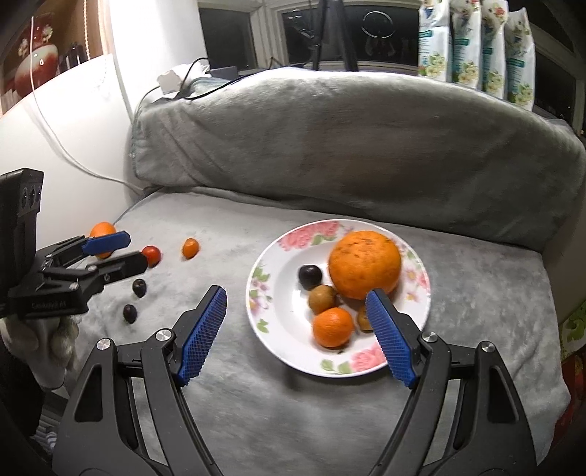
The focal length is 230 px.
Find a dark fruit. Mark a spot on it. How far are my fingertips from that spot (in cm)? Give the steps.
Where the fingertips would meet: pixel (296, 293), depth ≈ 12.9 cm
Dark fruit: pixel (310, 276), depth ≈ 22.8 cm
Forward = object depth − fingertip depth = 22.8 − 12.9 = 9.9 cm
Right of the fingertips ≈ 1.5 cm
Down from the fingertips ≈ 1.0 cm
Total distance = √(forward² + right² + down²) = √(9.9² + 1.5² + 1.0²) = 10.1 cm
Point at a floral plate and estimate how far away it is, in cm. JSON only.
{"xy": [279, 313], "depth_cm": 20.8}
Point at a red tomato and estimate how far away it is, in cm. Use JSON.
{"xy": [151, 252], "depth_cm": 29.0}
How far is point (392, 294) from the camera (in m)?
0.207
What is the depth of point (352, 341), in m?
0.180
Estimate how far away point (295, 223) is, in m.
0.320
